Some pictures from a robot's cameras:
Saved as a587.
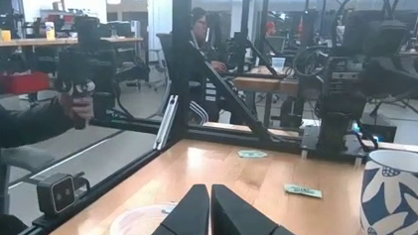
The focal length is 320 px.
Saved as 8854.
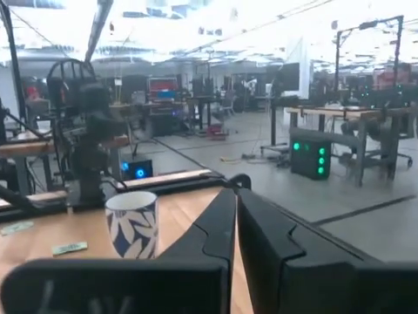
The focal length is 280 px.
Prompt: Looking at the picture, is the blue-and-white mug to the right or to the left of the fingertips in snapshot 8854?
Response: Left.

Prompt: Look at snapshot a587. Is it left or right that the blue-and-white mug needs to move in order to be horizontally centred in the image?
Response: Left.

